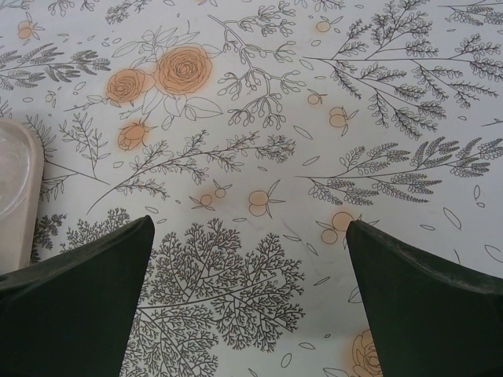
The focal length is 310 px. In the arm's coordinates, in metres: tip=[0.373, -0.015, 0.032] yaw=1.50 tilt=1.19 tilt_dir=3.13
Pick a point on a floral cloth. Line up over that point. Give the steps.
Floral cloth: at (259, 125)
Going straight down, the gripper lands at: (255, 234)
Offset right in the image ~ 0.002 m
Offset up in the image ~ 0.066 m
Image right, in the arm's axes = (cos(yaw), sin(yaw)) = (cos(1.50), sin(1.50)) = (0.071, 0.997)
Image up, in the arm's axes = (-sin(yaw), cos(yaw)) = (-0.997, 0.071)
Move = offset right * image right + offset up * image up = 0.002 * (0.071, 0.997) + 0.066 * (-0.997, 0.071) = (-0.066, 0.007) m
Goal = tip + move = (0.373, -0.015) + (-0.066, 0.007) = (0.307, -0.008) m
Length of the move = sqrt((-0.066)**2 + 0.007**2) = 0.066 m
Lined up before the move (within 0.02 m)? 0.066 >= 0.02, so no
